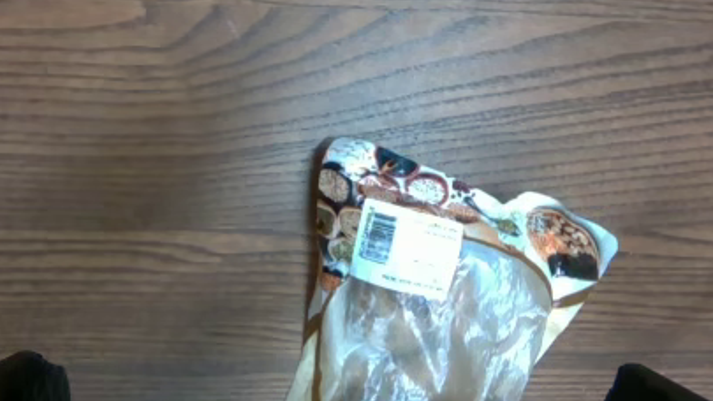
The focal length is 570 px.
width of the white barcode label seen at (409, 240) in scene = 4.8 centimetres
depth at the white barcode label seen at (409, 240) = 27.1 centimetres
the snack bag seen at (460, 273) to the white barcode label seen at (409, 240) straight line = 2.9 centimetres
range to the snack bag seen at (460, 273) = 27.2 centimetres
